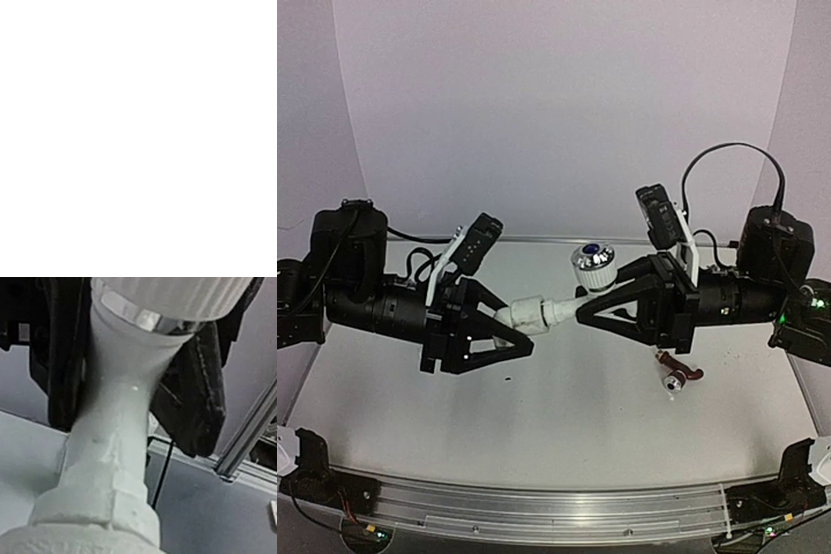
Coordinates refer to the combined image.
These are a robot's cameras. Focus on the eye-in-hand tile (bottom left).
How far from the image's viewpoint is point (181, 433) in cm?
10.8

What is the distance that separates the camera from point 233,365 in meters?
0.715

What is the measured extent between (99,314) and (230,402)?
26.74 inches

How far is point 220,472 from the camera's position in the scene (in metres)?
0.817

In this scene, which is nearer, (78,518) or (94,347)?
(78,518)

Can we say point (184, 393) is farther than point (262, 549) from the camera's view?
No

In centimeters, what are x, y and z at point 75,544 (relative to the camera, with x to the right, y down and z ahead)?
(-1.1, 2.3, 7.3)

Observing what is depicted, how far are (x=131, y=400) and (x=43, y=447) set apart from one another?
612 millimetres

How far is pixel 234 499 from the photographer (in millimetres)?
778

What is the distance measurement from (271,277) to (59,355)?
0.605 metres

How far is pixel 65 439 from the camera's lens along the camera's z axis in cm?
73.2

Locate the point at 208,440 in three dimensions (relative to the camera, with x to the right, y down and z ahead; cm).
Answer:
(1.7, 0.6, 10.1)

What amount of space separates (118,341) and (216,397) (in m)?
0.026

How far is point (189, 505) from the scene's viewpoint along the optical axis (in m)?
0.714

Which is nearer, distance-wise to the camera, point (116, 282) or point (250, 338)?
point (116, 282)

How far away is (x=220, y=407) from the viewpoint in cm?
9.9

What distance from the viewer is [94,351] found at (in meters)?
0.102
